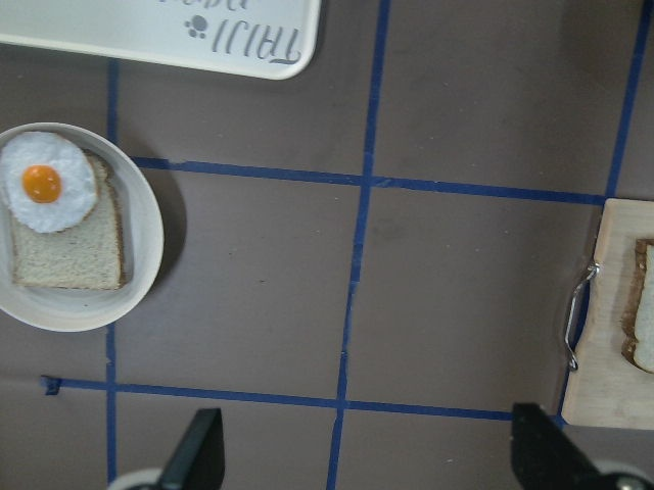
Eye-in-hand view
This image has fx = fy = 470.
Which side of the fried egg at pixel (46,173) do I put my fingers on to slide it farther from the gripper, left or right, in the camera view?
1. left
2. right
2. right
Swinging the camera left or right: which one points it more at the plate at pixel (51,308)?
1. left
2. right
1. left
